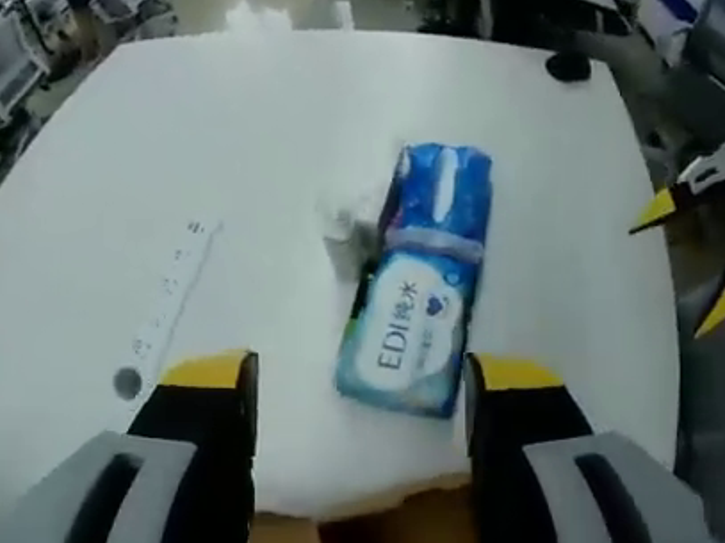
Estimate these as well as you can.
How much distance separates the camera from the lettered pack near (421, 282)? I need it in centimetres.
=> 31.4 centimetres from the camera.
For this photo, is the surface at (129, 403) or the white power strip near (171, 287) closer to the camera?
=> The surface at (129, 403) is the nearer one.
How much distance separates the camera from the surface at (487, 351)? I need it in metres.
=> 0.352 metres, roughly.
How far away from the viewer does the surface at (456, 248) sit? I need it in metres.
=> I'd say 0.350 metres.
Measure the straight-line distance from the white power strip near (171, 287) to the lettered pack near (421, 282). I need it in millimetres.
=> They're about 284 millimetres apart.
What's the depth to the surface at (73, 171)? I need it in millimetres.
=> Roughly 507 millimetres from the viewpoint.
